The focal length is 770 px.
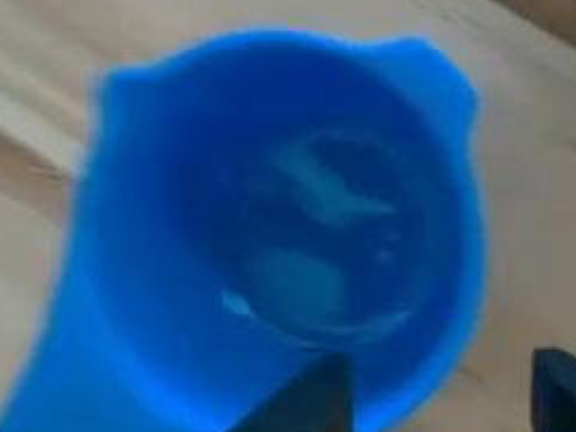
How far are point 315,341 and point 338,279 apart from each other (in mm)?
15

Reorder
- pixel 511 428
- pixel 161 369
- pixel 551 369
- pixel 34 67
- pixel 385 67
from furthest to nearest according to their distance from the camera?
1. pixel 34 67
2. pixel 511 428
3. pixel 161 369
4. pixel 385 67
5. pixel 551 369

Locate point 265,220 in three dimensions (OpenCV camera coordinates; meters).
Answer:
(-0.005, 0.001, 0.175)

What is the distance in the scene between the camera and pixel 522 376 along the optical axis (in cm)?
16.9

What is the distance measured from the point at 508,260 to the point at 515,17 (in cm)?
5.4

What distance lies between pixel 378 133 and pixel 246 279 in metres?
0.046

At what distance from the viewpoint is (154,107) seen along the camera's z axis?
0.147 meters

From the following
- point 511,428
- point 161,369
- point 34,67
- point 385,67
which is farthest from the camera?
point 34,67

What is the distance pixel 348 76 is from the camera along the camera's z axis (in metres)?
0.136

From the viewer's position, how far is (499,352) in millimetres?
170

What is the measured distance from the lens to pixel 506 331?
17.0 centimetres

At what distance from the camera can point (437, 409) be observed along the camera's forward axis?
0.578 ft

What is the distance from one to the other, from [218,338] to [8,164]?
0.273 ft

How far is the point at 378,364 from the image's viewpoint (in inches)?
5.96

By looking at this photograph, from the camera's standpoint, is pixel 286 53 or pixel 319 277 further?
pixel 319 277

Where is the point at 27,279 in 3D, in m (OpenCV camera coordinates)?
(-0.067, 0.017, 0.209)

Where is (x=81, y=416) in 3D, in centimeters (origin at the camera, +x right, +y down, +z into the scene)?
(-3.9, 3.8, 15.0)

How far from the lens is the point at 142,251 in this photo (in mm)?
157

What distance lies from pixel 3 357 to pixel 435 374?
132 mm

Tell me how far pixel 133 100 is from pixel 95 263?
0.102 feet

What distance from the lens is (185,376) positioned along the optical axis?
0.148 meters

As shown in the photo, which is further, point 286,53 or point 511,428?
point 511,428

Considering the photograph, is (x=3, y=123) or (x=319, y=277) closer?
(x=319, y=277)
